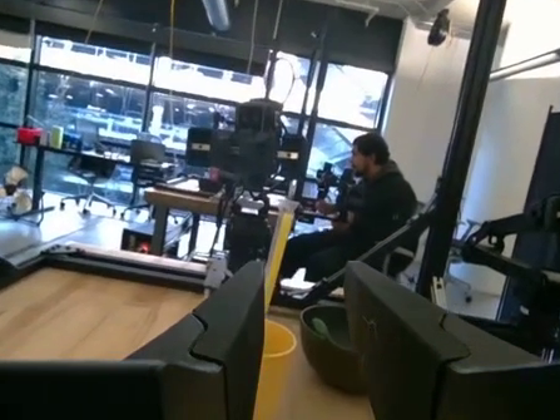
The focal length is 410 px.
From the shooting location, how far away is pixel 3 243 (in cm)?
324.1

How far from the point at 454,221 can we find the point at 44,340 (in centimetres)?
69.7

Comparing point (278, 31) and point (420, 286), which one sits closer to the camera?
point (420, 286)

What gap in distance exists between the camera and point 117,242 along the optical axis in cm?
381.1

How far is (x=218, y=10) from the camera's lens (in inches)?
165.03

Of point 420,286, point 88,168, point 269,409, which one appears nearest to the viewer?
point 269,409

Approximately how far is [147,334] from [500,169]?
390.6 centimetres

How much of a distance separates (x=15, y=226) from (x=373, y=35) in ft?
13.84

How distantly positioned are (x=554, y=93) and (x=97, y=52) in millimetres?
4668

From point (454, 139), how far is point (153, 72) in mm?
4440

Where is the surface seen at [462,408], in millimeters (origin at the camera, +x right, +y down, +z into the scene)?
(25, 27, 54)

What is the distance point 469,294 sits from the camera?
154.93 inches

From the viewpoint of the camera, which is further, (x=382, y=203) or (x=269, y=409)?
(x=382, y=203)

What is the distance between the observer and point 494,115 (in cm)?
381.9

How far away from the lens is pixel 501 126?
148.93 inches

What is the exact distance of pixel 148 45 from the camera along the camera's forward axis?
455.0cm

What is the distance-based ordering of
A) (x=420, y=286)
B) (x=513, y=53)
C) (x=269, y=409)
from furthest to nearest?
(x=513, y=53) → (x=420, y=286) → (x=269, y=409)

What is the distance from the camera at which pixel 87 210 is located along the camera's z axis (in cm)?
439.8

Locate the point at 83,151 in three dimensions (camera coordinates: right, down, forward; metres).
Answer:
(-2.115, -0.633, 4.298)

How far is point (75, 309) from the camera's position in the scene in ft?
1.99

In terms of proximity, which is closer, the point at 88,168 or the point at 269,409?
the point at 269,409

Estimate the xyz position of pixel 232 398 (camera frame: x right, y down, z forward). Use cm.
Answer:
(-0.7, 2.9, 6.3)

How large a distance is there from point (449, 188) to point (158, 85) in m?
4.41
